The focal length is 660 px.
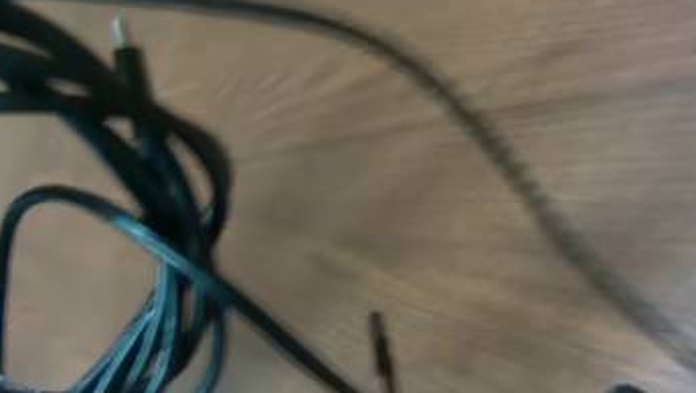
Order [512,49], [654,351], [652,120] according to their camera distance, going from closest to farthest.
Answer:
[654,351]
[652,120]
[512,49]

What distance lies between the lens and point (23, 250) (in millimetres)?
866

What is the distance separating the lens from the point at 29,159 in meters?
0.942

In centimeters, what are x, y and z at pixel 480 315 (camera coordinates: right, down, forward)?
(6.1, 5.5, 31.4)

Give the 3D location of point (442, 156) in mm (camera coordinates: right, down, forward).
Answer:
(50, -21, 357)

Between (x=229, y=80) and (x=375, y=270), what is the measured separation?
266mm

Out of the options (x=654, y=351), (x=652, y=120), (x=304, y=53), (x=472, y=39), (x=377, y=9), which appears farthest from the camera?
(x=304, y=53)

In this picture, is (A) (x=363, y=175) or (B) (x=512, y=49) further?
(A) (x=363, y=175)

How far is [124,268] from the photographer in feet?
2.007

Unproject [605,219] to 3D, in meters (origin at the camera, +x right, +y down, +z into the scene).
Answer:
(0.107, 0.009, 0.281)

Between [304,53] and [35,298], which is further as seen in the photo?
[35,298]

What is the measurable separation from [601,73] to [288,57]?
0.855 feet

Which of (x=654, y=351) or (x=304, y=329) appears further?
(x=304, y=329)

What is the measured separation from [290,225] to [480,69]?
0.164 metres

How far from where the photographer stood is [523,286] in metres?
0.302

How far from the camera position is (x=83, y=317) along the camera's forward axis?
2.145 ft

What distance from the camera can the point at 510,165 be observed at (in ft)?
1.062

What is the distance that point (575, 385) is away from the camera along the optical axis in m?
0.272

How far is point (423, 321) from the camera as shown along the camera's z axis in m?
0.336

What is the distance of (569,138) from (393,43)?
5.79 inches

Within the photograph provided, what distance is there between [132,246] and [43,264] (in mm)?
246

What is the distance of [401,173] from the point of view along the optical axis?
0.375 meters

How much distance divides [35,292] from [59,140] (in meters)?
0.218
